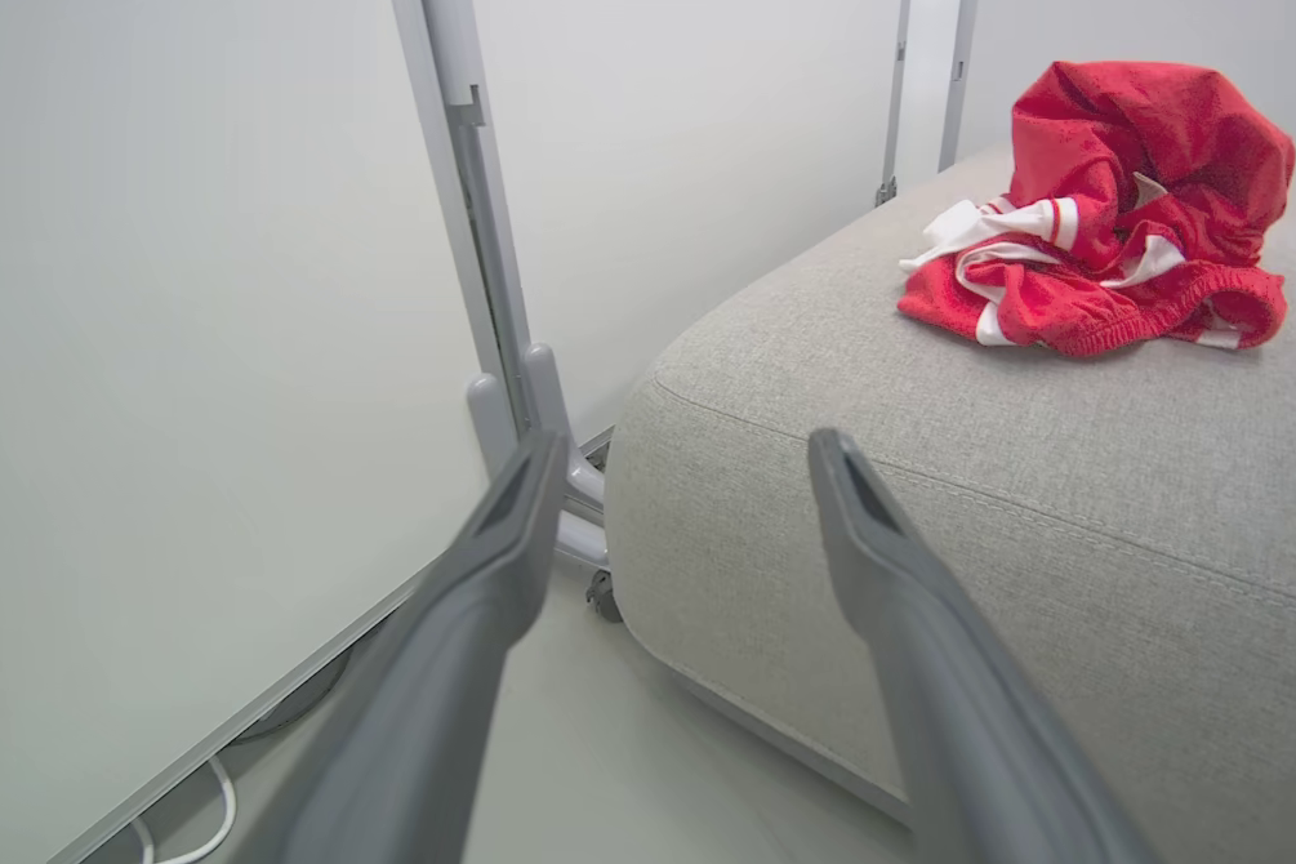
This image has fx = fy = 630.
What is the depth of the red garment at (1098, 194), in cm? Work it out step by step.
Physical span ≈ 16.3 cm
Edge pixels: (1089, 354), (1107, 62)
Span in the image = √((1107 - 1089)² + (354 - 62)²) = 293 px
Depth = focal length · physical span / span in the image = 630 · 16.3 / 293 = 35.0 cm
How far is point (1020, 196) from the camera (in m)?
0.393
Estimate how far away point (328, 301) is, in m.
0.486
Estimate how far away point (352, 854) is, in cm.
5.0
